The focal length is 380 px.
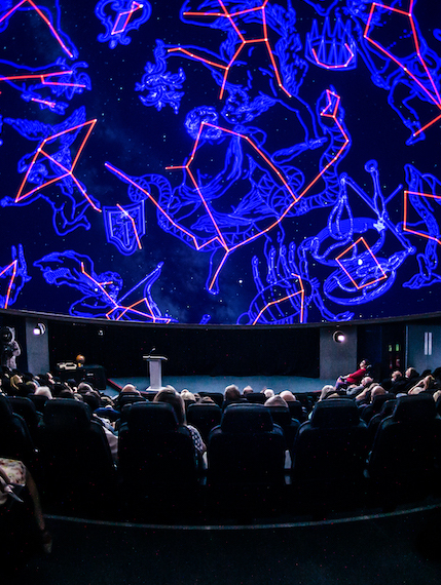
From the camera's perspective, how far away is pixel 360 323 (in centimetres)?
1152

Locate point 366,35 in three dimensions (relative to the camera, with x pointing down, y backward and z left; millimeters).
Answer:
(-6377, -9233, -3620)

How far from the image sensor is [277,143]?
11.1 meters

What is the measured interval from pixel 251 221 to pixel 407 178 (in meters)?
4.52

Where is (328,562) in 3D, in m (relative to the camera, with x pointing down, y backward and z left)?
(1.62, -2.24, -0.65)

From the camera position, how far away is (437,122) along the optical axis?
9.64 meters

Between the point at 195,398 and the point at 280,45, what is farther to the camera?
the point at 280,45

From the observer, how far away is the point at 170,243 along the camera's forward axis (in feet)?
38.3

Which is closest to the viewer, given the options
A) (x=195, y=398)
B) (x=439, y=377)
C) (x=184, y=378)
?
(x=195, y=398)

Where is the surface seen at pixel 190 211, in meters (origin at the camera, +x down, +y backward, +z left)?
(-2.42, -11.42, 0.88)

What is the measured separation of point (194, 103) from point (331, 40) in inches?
156

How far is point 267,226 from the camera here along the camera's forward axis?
11.5m

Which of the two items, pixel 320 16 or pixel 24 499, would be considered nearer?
pixel 24 499

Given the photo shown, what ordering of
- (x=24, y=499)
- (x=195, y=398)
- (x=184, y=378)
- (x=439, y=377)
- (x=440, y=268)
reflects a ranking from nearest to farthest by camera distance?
(x=24, y=499) → (x=195, y=398) → (x=439, y=377) → (x=440, y=268) → (x=184, y=378)

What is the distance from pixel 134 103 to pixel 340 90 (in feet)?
19.2

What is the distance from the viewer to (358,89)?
33.6 feet

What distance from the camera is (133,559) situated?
2332 mm

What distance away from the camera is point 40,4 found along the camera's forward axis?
8932mm

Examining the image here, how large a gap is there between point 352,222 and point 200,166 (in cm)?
479

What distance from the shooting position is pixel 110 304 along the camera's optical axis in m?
11.7

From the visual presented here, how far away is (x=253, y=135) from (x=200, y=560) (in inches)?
426

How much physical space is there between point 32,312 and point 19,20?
7.40 meters
